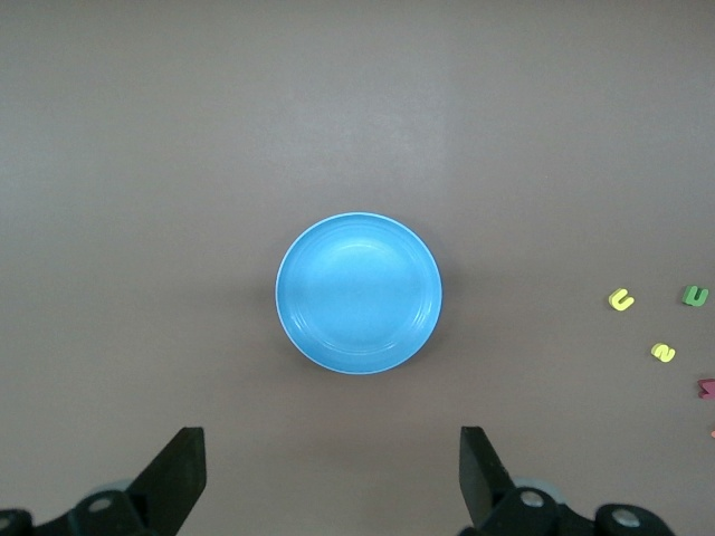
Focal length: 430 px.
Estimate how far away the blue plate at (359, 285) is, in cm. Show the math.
Actual size: about 19.7 cm
Edge pixels: (276, 293), (441, 293)
Apparent size = 441 - 276 = 165 px
Distance from the camera = focal length * actual size / apparent size = 430 * 19.7 / 165 = 51.3 cm
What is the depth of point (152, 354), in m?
0.557
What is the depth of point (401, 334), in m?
0.538
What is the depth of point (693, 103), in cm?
50.2
